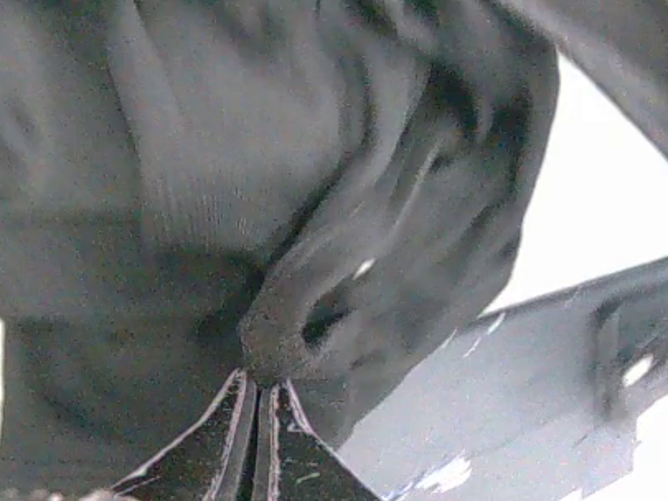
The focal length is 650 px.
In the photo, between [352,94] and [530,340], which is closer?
[352,94]

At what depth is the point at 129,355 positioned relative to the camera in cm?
18.6

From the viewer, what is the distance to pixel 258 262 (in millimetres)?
185

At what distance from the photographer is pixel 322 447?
9.6 centimetres

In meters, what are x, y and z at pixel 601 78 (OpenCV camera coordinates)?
(0.060, -0.038, 0.152)

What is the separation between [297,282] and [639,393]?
272 mm

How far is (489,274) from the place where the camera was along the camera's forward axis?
27.7cm

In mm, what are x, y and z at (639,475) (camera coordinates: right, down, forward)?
(190, 140, 401)

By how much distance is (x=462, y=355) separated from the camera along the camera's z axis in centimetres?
29.3

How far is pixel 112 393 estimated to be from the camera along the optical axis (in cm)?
18.8

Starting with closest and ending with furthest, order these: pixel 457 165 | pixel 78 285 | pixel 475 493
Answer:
pixel 78 285 < pixel 457 165 < pixel 475 493

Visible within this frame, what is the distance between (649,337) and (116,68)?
33.0cm

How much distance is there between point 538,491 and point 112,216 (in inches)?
10.95

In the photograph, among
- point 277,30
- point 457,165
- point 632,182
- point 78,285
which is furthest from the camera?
point 632,182

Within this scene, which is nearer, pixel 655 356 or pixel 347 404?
pixel 347 404

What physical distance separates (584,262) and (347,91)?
194 mm

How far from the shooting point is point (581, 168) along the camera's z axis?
332mm

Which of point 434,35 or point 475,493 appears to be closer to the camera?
point 434,35

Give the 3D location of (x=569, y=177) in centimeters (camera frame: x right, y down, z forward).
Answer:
(11.5, -3.5, 32.7)

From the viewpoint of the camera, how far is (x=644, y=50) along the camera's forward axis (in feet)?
0.483

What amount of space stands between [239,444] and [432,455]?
0.683ft

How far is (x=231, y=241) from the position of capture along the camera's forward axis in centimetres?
17.3

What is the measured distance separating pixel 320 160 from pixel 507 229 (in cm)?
11.0
